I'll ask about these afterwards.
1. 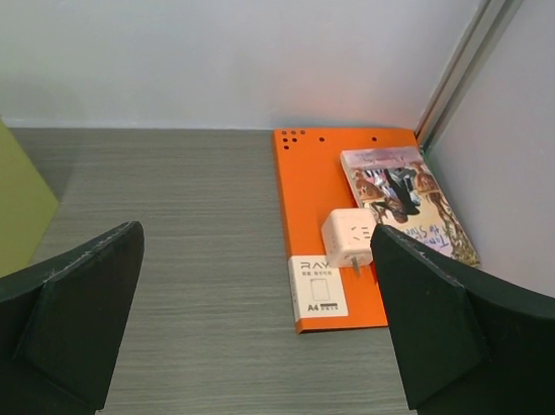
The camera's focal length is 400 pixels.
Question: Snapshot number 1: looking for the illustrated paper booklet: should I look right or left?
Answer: right

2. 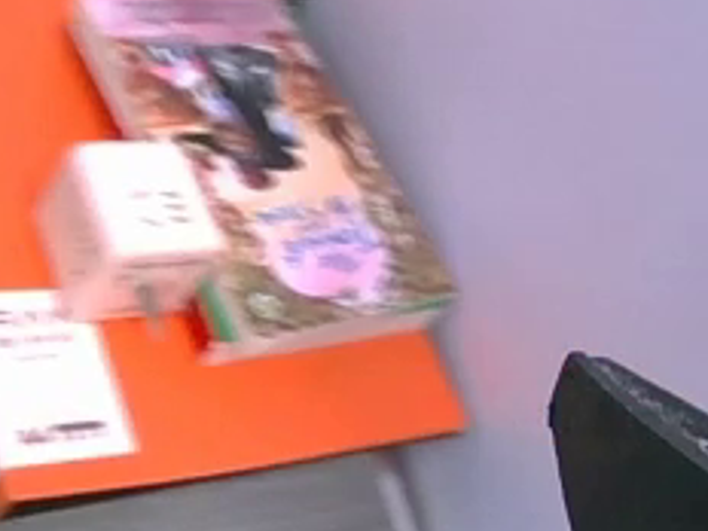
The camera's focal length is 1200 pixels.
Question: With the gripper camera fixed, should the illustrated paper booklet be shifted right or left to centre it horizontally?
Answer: right

